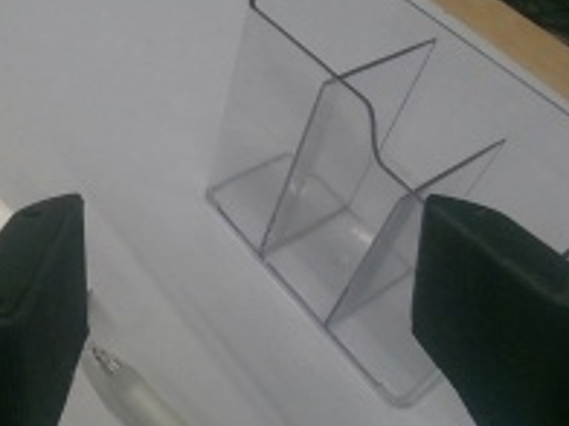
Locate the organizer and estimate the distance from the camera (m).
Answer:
(378, 186), 0.202 m

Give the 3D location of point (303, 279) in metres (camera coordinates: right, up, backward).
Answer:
(0.007, -0.026, -0.254)

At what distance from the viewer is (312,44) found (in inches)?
9.89

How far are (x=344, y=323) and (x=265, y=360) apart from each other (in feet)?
0.113

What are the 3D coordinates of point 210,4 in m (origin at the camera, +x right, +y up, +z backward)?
(-0.047, 0.132, -0.394)

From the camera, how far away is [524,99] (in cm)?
22.4

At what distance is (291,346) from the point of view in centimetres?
25.1

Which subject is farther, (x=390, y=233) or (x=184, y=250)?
(x=184, y=250)

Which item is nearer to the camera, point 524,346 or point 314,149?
point 524,346

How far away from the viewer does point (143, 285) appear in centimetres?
24.9

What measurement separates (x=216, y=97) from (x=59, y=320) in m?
0.269

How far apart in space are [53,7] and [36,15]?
0.014 meters

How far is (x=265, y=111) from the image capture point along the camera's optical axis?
0.756 ft

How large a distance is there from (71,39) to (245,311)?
0.620ft

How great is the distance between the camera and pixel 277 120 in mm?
227

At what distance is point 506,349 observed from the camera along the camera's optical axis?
0.083m

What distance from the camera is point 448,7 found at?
0.499 m

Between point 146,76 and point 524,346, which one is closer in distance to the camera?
point 524,346
